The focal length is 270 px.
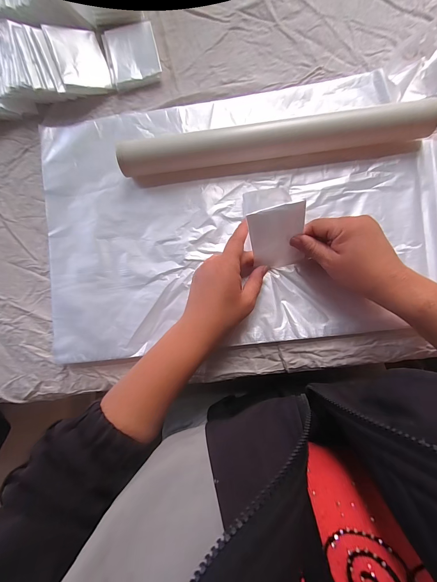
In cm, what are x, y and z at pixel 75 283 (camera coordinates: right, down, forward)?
(-18.0, -1.0, 34.1)

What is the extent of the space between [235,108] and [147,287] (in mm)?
256

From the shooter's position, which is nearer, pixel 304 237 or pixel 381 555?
pixel 381 555

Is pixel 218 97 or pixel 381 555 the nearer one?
pixel 381 555

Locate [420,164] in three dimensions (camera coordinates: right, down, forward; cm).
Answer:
(24.0, -15.0, 32.1)

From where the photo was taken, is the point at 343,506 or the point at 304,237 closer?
the point at 343,506

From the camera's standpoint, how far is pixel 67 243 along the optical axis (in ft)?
1.15

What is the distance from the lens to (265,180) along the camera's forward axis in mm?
339

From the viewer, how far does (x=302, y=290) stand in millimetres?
325

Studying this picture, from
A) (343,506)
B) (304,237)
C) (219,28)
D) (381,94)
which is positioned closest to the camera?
(343,506)

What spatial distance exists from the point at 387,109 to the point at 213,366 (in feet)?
1.16

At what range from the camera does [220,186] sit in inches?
13.41

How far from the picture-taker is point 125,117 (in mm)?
354

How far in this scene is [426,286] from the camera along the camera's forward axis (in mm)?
248

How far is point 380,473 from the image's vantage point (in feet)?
0.52

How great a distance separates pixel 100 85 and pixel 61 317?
1.031 feet

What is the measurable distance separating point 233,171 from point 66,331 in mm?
291

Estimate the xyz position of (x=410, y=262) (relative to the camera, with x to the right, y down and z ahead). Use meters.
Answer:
(0.225, -0.033, 0.316)

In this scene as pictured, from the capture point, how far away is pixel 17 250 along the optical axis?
359 mm

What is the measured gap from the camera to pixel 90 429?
0.24 meters

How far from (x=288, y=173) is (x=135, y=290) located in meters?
0.24

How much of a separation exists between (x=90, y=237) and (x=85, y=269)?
4.1 centimetres

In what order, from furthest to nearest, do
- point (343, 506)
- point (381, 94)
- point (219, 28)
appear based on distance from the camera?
point (219, 28)
point (381, 94)
point (343, 506)
